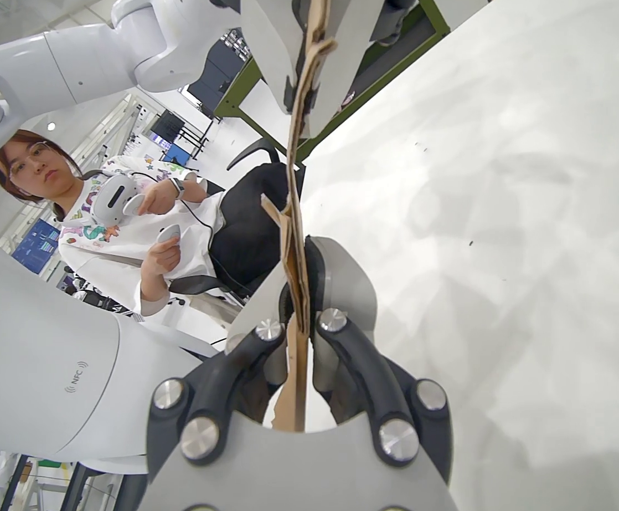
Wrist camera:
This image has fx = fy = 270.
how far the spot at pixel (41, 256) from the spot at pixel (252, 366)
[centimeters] 533
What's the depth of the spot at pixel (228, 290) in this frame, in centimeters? 74
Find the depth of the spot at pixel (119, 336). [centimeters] 39
